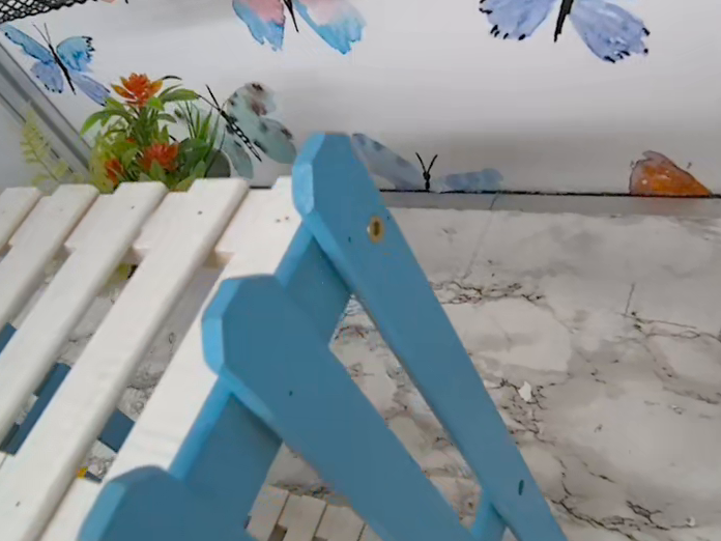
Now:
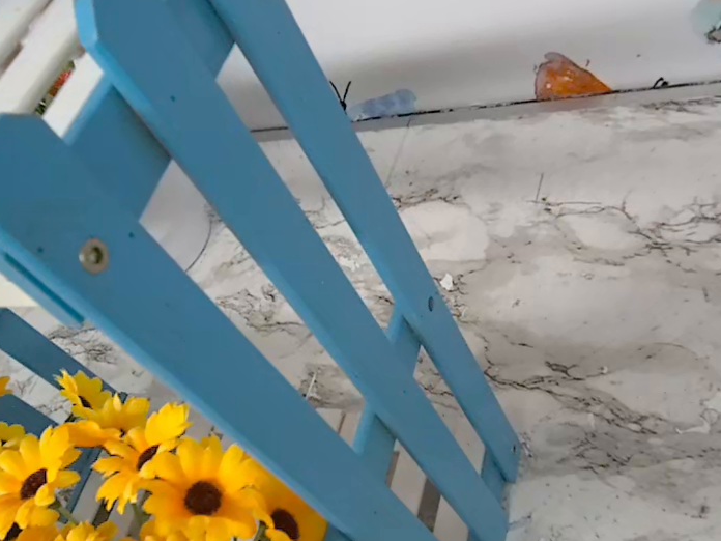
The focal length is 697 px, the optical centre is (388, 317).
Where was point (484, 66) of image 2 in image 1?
[578, 156]
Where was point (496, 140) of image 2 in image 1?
[586, 239]
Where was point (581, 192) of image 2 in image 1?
[675, 311]
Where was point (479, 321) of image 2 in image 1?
[557, 442]
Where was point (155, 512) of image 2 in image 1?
out of view
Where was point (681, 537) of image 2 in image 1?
out of view
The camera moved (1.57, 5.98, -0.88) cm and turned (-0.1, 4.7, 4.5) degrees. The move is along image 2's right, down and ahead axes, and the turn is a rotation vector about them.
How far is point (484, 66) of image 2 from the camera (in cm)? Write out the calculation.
Match in image 1: (578, 156)
Lens distortion: small, but non-square pixels can throw off triangulation
Estimated depth ≈ 54.0 cm
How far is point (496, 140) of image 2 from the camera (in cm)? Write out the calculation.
Match in image 1: (586, 239)
Lens distortion: small, but non-square pixels can throw off triangulation
Estimated depth ≈ 51.3 cm
